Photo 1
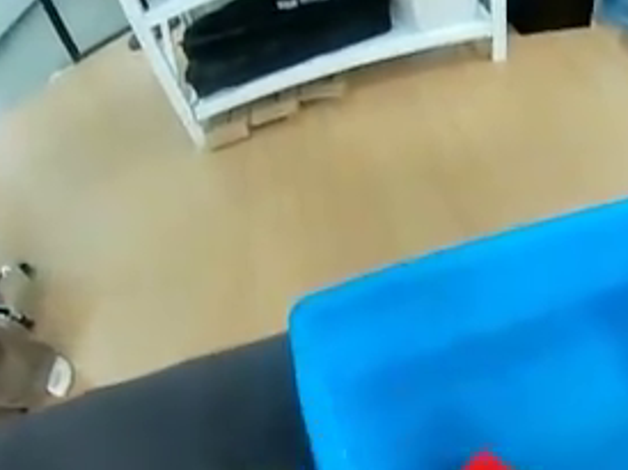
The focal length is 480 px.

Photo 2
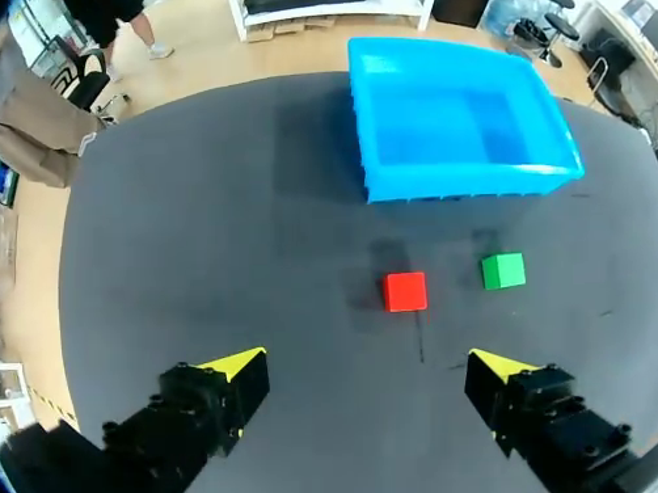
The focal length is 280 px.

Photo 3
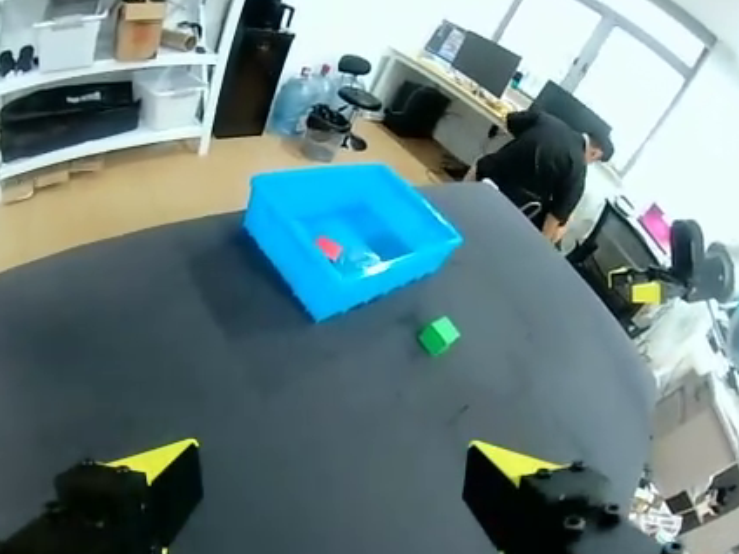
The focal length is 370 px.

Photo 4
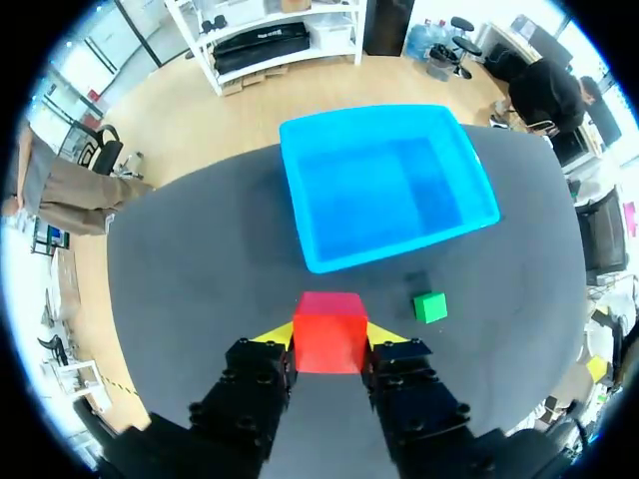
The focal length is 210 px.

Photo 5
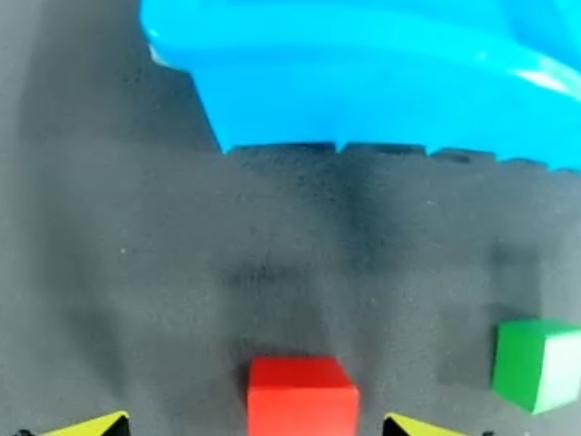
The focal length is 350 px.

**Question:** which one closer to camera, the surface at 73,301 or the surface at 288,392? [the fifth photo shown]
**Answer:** The surface at 288,392.

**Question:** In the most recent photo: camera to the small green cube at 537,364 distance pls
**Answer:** 3.6 inches.

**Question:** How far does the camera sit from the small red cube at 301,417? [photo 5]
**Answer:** 3.1 inches.

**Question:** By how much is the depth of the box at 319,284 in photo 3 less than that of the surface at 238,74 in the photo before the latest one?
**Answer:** 27.2 inches.

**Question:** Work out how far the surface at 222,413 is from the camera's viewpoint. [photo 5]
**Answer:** 4.0 inches.

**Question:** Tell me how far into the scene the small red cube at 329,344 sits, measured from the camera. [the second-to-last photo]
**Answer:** 3.3 inches.

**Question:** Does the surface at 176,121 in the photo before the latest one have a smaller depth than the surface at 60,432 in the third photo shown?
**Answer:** No.

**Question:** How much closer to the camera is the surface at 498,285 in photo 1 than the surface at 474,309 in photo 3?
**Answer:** 11.8 inches.

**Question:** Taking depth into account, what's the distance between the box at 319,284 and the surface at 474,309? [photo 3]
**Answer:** 10.0 inches.

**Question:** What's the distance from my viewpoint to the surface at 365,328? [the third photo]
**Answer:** 15.5 inches.

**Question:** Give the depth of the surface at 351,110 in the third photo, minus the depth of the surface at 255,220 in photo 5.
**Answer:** 86.3 inches.

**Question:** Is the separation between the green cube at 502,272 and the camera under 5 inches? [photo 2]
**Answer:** No.

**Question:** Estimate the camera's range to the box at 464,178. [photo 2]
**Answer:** 7.7 inches.

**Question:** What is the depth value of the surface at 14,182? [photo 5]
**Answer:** 4.2 inches.

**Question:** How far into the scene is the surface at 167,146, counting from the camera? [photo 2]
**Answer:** 11.2 inches.

